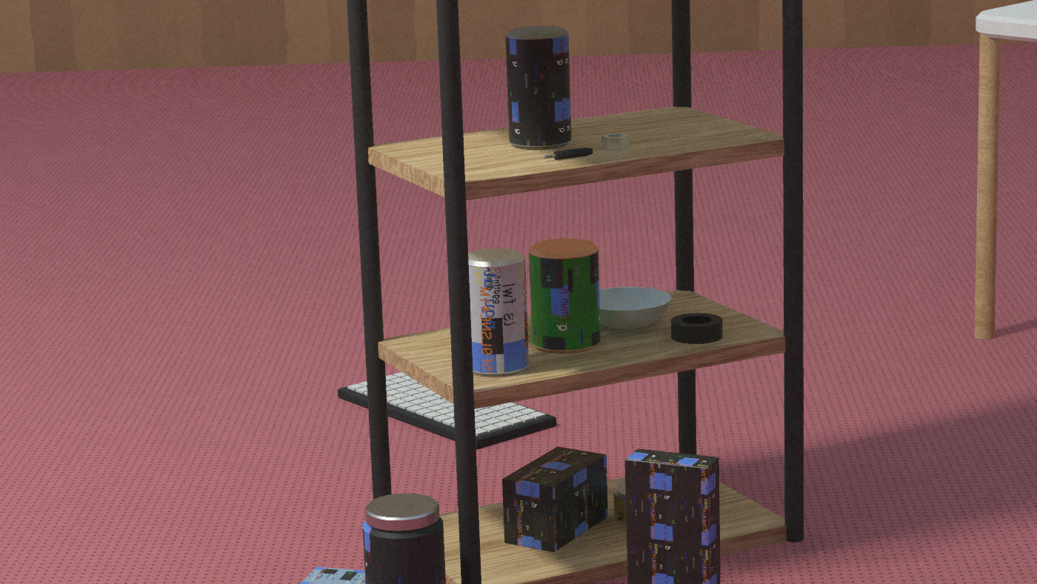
The nut at pixel <615, 141> closer than the surface at <230, 206>? -> Yes
Quick one: the can at pixel <564, 296> nearer the lens than the surface at <433, 433>? -> Yes
In this picture, how far from the camera is the surface at <572, 547>? -> 2.53 metres
Now find how far the can at pixel <564, 296> is from the surface at <433, 433>. -> 0.57 metres
quick q: the surface at <722, 477> under 2 metres from the cam? -> No
Is the surface at <355, 527> or the surface at <707, 214> the nearer one? -> The surface at <355, 527>
How far would I have to move to get from the nut at pixel <615, 141> to the surface at <230, 206> in a straight line? -> 1.97 metres
What's the distance from my viewpoint to the surface at <409, 351>? -> 2.50 metres
